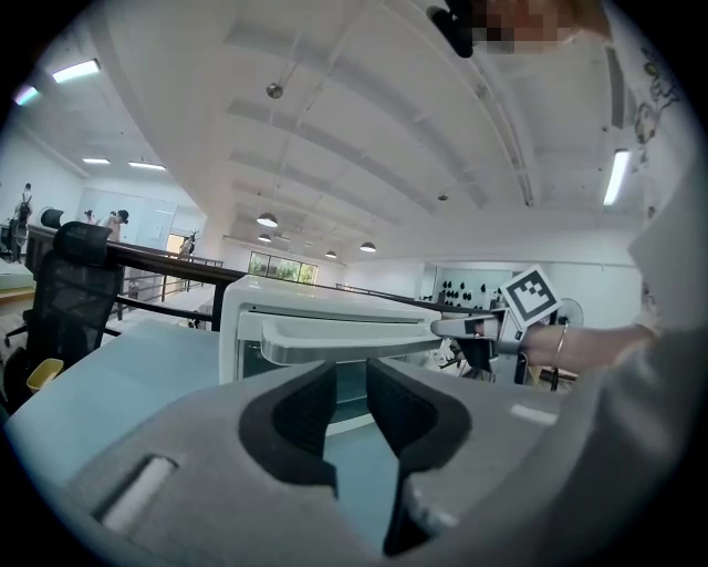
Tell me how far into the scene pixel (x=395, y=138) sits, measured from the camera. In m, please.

Approximately 2.41 m.

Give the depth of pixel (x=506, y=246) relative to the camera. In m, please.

It's roughly 3.09 m from the lens.

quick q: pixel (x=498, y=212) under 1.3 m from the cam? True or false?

False.

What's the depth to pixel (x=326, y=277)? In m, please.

About 6.10 m.

